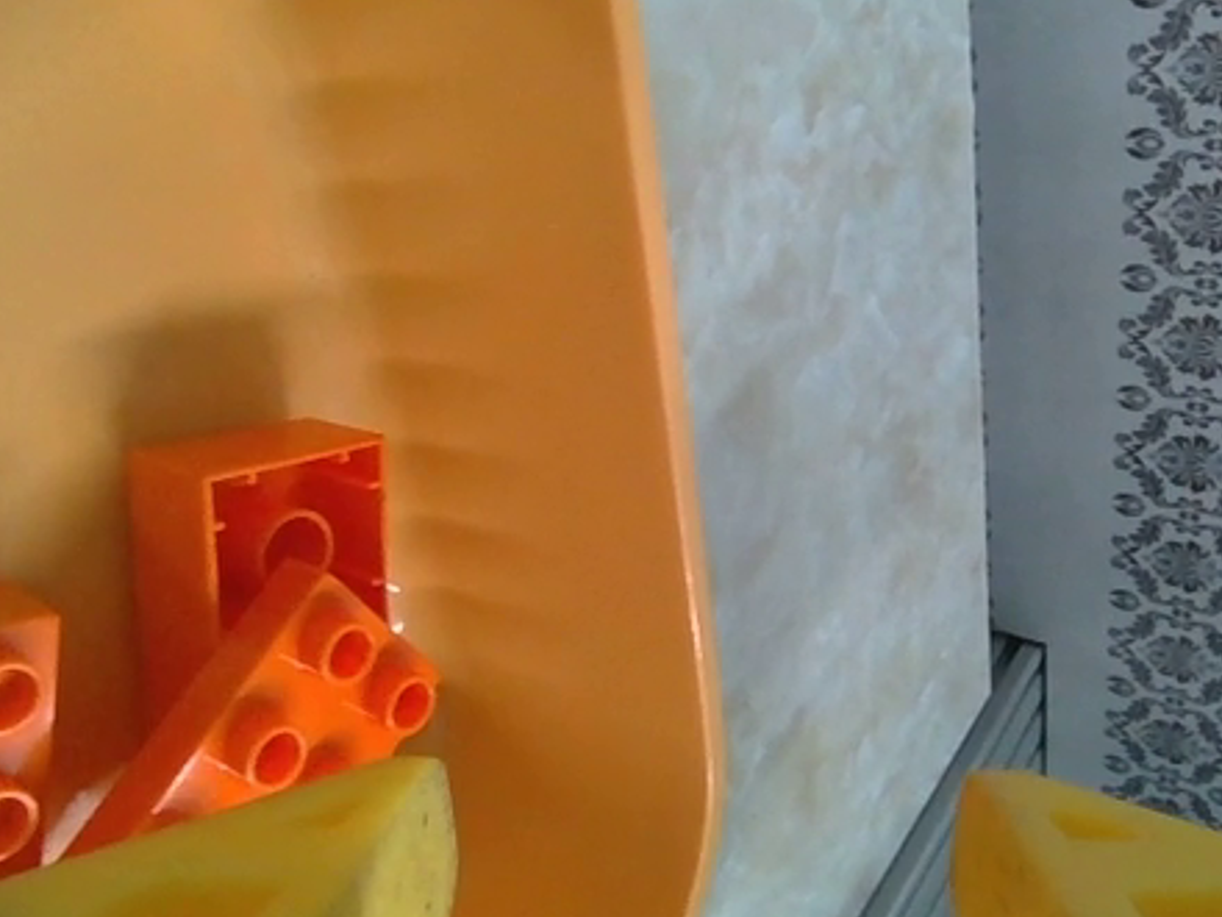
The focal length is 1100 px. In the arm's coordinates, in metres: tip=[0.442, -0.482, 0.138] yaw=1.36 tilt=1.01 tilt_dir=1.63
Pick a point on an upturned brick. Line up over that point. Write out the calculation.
Upturned brick: pixel (256, 537)
Where the gripper would land: (52, 564)
Gap right in the picture ≈ 0.018 m
Gap up in the picture ≈ 0.003 m
Picture right, in the arm's axes = (cos(yaw), sin(yaw)) = (cos(1.36), sin(1.36)) = (0.209, 0.978)
Picture up, in the arm's axes = (-sin(yaw), cos(yaw)) = (-0.978, 0.209)
Move = gap right × picture right + gap up × picture up = 0.018 × (0.209, 0.978) + 0.003 × (-0.978, 0.209) = (0.001, 0.018) m
Target = tip + move = (0.442, -0.482) + (0.001, 0.018) = (0.443, -0.464) m
Length of the move = √(0.001² + 0.018²) = 0.018 m
Lined up before moving (within 0.02 m)? 0.018 < 0.02, so yes
